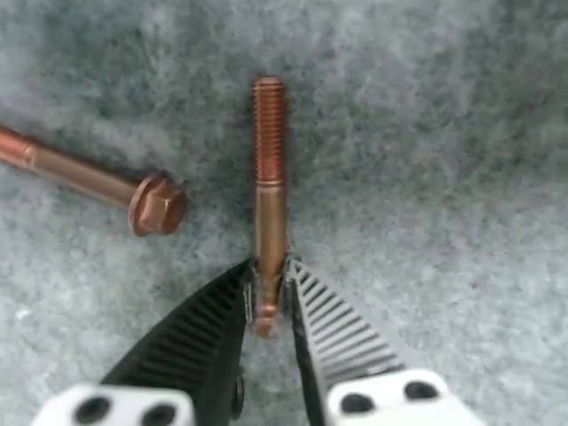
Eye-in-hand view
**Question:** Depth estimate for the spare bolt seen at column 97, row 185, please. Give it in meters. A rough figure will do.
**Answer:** Around 0.12 m.

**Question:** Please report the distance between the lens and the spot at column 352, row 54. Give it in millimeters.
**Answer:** Around 104 mm.

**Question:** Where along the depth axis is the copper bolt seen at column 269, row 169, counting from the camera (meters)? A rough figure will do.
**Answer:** Around 0.11 m.

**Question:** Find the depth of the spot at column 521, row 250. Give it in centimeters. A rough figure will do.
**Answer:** Around 11 cm.

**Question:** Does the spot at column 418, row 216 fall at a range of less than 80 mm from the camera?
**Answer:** No.

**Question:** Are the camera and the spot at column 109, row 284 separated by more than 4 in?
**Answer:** Yes.

